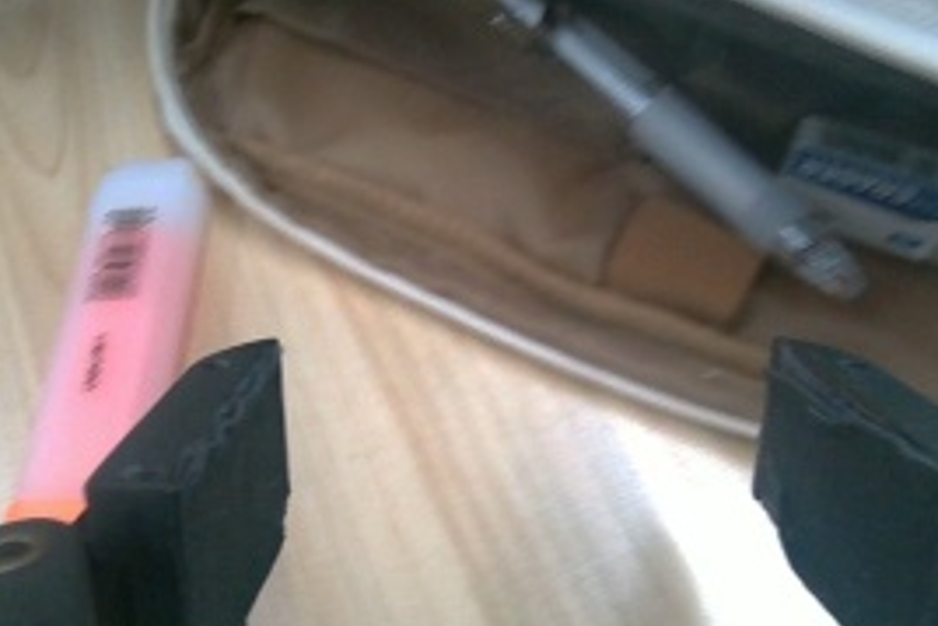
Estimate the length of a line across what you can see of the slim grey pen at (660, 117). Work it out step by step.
Real size ≈ 1.2 cm
Opposite edges: (638, 142), (680, 95)
Apparent size = √((680 − 638)² + (142 − 95)²) = 63 px
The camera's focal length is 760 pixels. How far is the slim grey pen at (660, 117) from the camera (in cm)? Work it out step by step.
Depth = focal length × real size / apparent size = 760 × 1.2 / 63 = 14.5 cm
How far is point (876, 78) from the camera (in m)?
0.145
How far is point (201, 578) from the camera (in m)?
0.070
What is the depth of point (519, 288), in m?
0.156
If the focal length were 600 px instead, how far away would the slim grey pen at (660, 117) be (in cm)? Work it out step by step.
Depth = focal length × real size / apparent size = 600 × 1.2 / 63 = 11.4 cm
